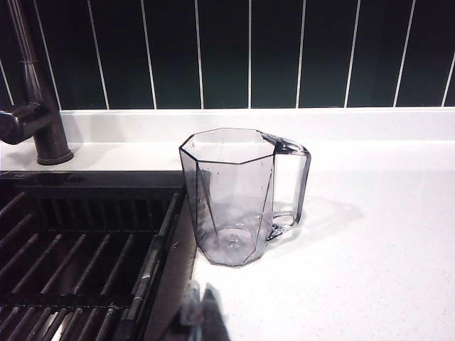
**From the camera's perspective, should a hand pushing the faucet located at 37,118 sideways away from the gripper start on its right or left side?**
right

**From the camera's view, to which side is the faucet located at 37,118 displaced from the gripper, right or left?**
left

